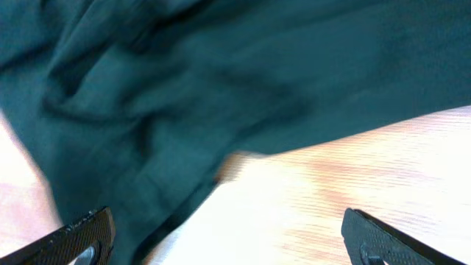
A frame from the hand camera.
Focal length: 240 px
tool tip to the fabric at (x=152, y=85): 17.0 cm
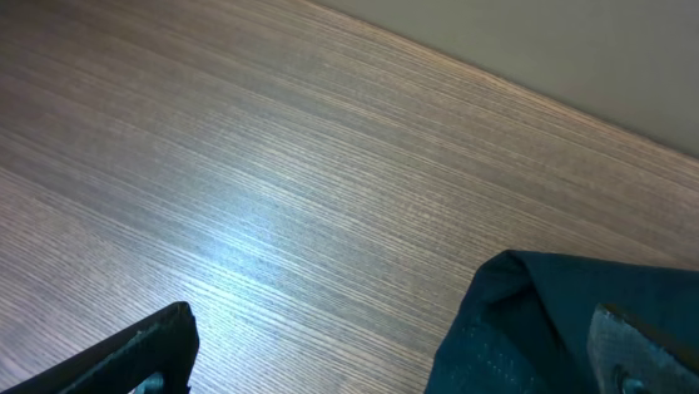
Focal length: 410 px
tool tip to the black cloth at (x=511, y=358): 15.7 cm
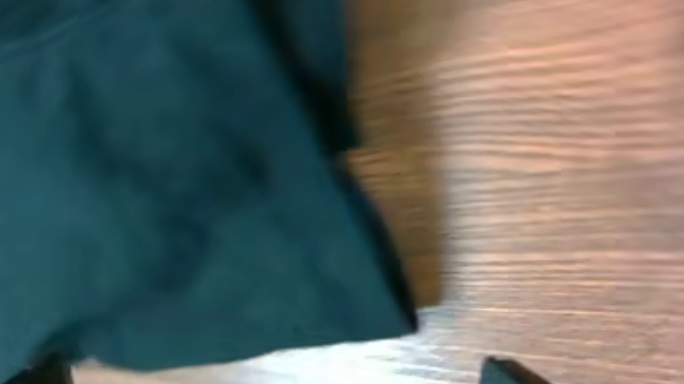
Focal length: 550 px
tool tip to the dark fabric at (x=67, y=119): 13.4 cm
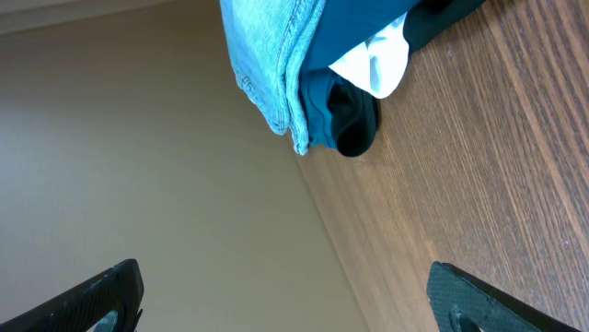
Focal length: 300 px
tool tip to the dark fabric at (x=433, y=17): 13.4 cm
